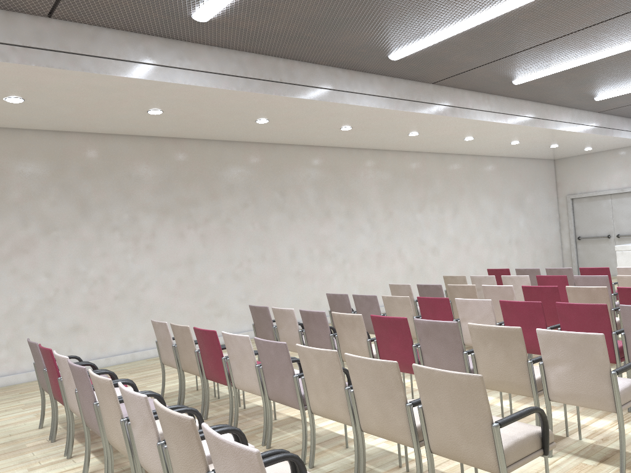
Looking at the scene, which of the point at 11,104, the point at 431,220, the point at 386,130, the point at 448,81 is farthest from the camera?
the point at 431,220

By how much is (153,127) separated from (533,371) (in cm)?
639

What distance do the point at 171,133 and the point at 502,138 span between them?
6.94 meters

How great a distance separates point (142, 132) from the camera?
27.7ft

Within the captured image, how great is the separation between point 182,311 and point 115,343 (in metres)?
1.15

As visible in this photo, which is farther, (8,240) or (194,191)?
(194,191)

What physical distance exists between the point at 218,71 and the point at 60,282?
3876 mm

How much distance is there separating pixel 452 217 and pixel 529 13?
7.38 m

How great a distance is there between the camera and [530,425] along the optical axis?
9.94 ft

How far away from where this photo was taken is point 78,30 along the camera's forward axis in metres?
5.54

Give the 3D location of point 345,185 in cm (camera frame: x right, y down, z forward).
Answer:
(61, -105, 1122)

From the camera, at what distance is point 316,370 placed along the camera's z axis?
3.67 m

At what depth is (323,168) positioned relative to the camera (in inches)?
429

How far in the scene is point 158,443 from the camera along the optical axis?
2.73 meters

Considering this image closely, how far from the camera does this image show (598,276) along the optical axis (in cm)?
697

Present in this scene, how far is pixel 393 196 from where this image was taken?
39.5ft

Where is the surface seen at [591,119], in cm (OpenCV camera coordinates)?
(605, -257, 1199)

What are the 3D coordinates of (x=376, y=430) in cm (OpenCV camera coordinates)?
(37, 117, 330)

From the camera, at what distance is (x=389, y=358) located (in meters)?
4.92

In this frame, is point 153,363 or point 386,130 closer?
point 153,363

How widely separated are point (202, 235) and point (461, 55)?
4938 mm

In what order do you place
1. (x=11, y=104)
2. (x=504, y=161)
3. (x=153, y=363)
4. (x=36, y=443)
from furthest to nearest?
(x=504, y=161) → (x=153, y=363) → (x=11, y=104) → (x=36, y=443)

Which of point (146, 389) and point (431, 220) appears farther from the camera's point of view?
point (431, 220)
